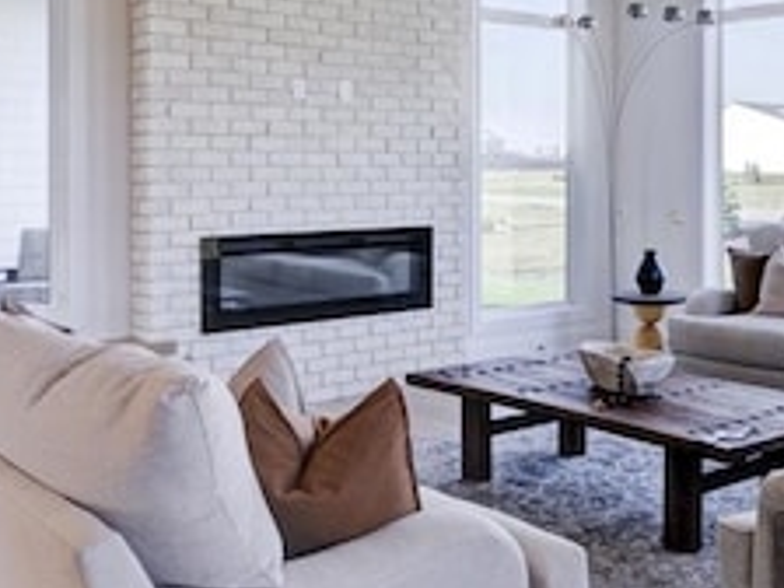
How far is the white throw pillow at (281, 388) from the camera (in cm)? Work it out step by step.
Edge pixels: (233, 373), (316, 430)
Actual size: about 21.4 cm
Apparent size = sqrt((316 - 233)^2 + (430 - 373)^2) = 101 px
Focal length: about 1080 px
Depth = focal length * actual size / apparent size = 1080 * 21.4 / 101 = 228.8 cm
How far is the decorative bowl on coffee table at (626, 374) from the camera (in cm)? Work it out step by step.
Edge pixels: (577, 352), (673, 370)
Actual size: about 35.5 cm
Apparent size = sqrt((673 - 577)^2 + (370 - 352)^2) = 98 px
Depth = focal length * actual size / apparent size = 1080 * 35.5 / 98 = 391.2 cm
